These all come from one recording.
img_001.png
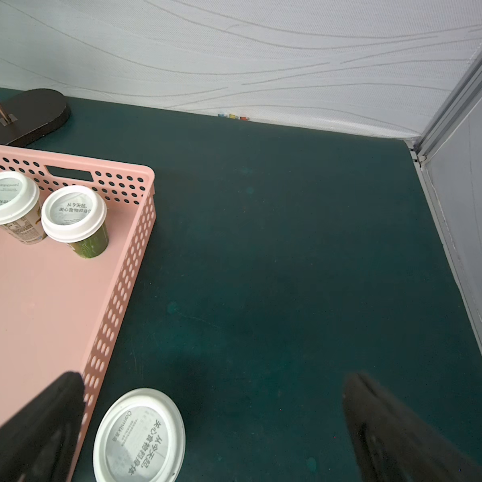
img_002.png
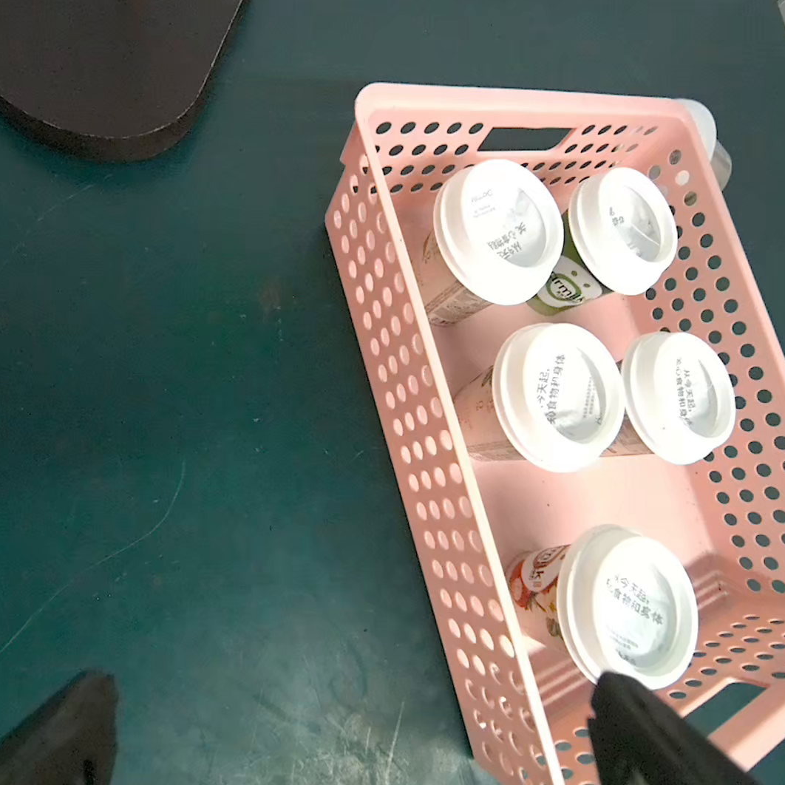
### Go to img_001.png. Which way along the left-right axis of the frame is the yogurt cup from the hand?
left

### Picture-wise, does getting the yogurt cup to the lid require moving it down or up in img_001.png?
down

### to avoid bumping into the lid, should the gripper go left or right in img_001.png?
right

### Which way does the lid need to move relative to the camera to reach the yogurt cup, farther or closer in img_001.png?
farther

